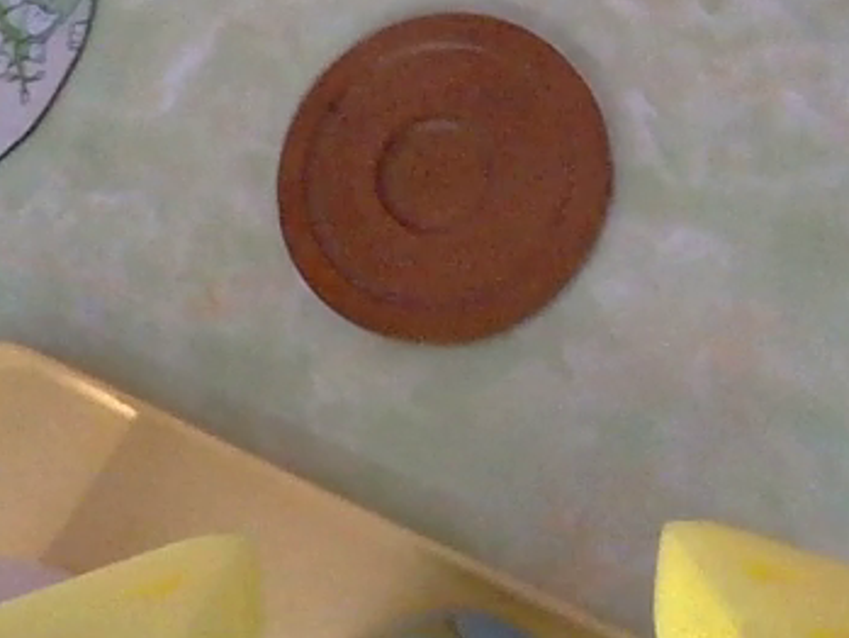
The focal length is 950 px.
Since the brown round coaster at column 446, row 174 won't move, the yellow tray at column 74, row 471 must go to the right in the image to meet it.
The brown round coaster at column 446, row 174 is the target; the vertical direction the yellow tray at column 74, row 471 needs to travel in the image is up.
